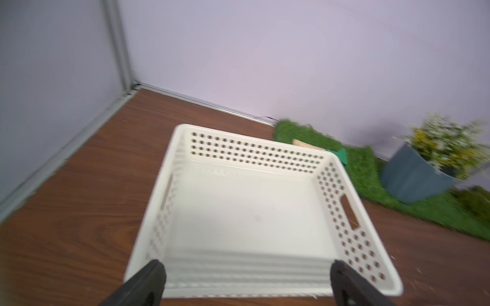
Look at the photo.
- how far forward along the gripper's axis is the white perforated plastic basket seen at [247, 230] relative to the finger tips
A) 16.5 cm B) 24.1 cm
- A
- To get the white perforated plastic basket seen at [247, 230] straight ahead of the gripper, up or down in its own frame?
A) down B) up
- A
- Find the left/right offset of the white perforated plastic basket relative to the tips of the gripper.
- Right: 0.4 cm
